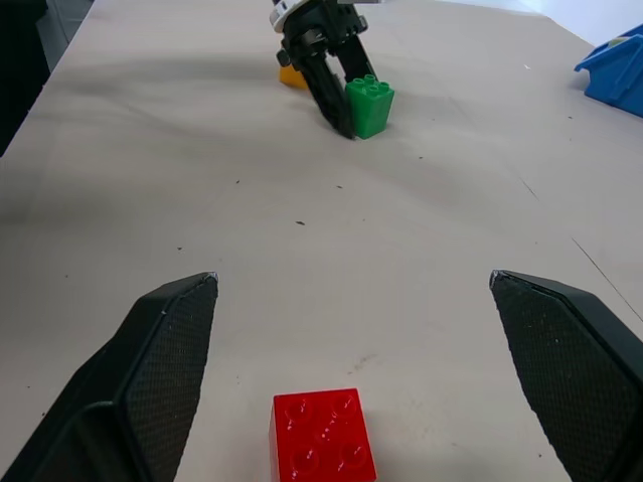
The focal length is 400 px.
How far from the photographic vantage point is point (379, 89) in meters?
0.320

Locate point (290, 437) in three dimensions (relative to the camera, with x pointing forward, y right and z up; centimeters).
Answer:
(11.8, -0.9, -5.9)

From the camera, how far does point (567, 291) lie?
7.8cm

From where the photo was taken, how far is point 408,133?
35.3 centimetres

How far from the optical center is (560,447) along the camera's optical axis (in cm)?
7.4

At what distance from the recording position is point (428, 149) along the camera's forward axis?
1.110 ft

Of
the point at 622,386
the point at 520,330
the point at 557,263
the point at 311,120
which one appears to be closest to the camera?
the point at 622,386

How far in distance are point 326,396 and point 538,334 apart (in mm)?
70

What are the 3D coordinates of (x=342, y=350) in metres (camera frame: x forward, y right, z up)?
(0.189, 0.010, -0.052)

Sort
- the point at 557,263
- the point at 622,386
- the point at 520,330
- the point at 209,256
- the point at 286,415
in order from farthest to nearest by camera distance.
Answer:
the point at 557,263 > the point at 209,256 > the point at 286,415 > the point at 520,330 > the point at 622,386

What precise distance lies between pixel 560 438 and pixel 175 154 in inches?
10.60

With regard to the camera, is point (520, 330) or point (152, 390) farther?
point (520, 330)

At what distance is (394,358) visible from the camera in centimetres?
19.0

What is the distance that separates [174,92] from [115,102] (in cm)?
4.9

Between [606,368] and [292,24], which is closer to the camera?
[606,368]

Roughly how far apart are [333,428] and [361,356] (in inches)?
2.73

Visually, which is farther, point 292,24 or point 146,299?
point 292,24

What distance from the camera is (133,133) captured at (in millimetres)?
290

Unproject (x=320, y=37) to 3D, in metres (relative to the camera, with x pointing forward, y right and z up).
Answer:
(0.301, -0.001, 0.154)

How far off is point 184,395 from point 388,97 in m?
0.296

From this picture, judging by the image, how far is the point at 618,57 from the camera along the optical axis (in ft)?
1.530

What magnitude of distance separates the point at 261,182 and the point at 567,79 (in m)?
0.478

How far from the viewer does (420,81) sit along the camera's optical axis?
44.5 centimetres
